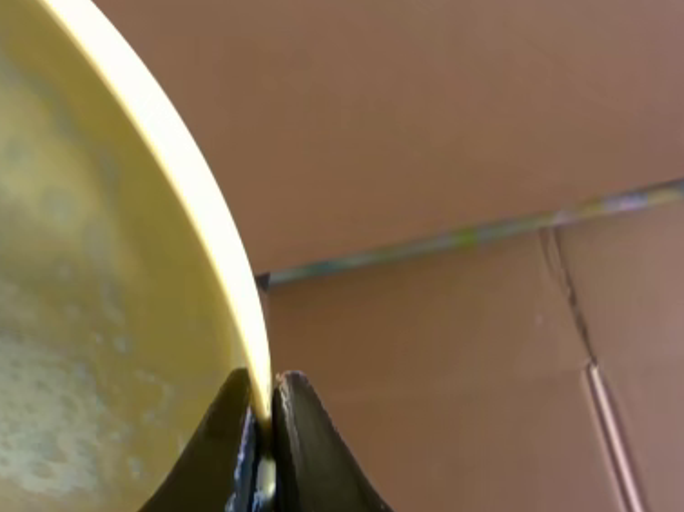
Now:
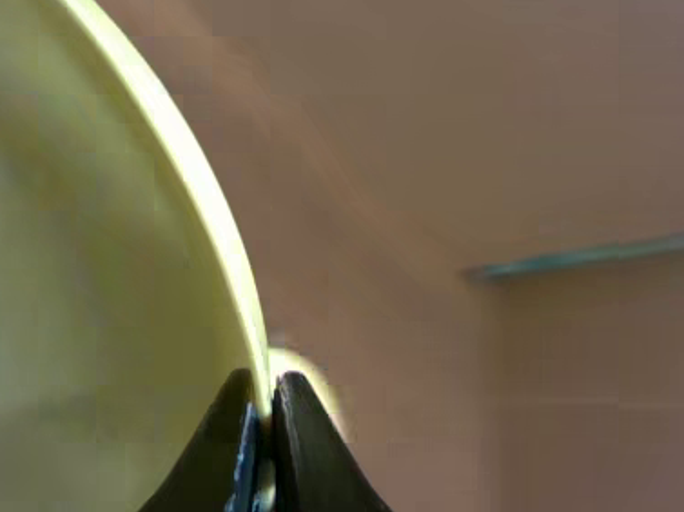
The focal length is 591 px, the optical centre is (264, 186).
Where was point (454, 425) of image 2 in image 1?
hidden
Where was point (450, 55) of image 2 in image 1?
[205, 77]
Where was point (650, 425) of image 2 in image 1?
[381, 410]
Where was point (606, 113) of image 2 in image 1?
[340, 137]
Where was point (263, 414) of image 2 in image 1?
on the gripper
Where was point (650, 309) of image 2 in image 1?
[380, 308]
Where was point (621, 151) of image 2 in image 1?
[353, 171]
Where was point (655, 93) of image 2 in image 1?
[376, 121]
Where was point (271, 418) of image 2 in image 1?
on the gripper
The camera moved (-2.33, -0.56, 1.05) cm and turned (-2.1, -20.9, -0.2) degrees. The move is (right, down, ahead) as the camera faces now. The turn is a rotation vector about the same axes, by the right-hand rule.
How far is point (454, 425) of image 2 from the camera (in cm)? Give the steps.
In image 1: hidden, so can't triangulate
Depth by eye ≈ 69.7 cm
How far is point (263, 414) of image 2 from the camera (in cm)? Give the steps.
In image 1: it moves with the camera, so can't triangulate
Depth by eye ≈ 8.1 cm
